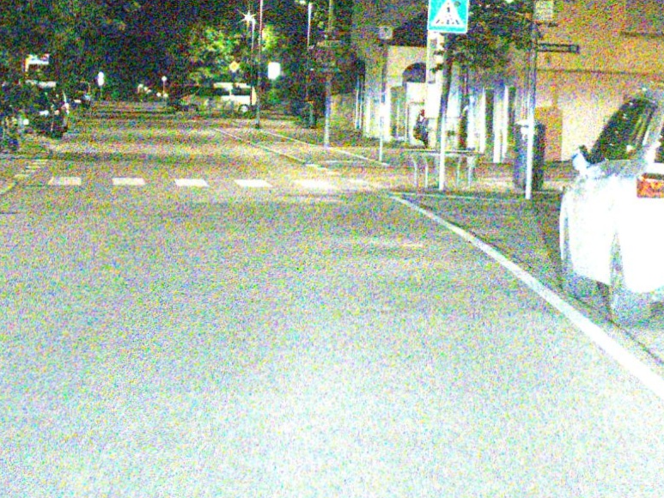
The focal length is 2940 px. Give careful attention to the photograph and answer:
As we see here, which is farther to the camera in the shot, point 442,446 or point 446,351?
point 446,351

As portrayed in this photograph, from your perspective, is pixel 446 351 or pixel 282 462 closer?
pixel 282 462

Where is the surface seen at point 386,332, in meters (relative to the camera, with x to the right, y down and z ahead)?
(0.36, 0.53, 18.94)

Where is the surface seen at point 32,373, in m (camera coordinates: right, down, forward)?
(-1.63, 0.67, 16.06)

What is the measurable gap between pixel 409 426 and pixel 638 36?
158 feet

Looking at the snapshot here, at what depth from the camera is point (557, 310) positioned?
20.7 metres

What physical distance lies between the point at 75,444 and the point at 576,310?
820cm

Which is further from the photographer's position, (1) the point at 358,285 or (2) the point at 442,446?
(1) the point at 358,285

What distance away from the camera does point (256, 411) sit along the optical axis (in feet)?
47.0

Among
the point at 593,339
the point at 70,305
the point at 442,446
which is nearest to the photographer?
the point at 442,446

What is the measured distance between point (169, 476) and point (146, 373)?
4.31 meters

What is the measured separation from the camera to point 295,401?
1477cm

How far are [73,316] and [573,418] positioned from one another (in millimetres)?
6625

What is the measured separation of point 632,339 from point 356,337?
1736 millimetres

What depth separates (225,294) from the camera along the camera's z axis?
2238cm

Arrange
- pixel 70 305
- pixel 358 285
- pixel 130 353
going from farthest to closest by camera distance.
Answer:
pixel 358 285 → pixel 70 305 → pixel 130 353

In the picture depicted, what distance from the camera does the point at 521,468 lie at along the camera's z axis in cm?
1244

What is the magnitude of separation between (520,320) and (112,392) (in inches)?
205

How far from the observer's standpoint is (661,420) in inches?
551

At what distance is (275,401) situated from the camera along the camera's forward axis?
14.7 m

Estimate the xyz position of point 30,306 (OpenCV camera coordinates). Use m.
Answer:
(-2.13, 0.40, 20.93)

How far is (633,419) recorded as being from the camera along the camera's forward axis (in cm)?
1416

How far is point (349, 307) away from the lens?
21124 millimetres
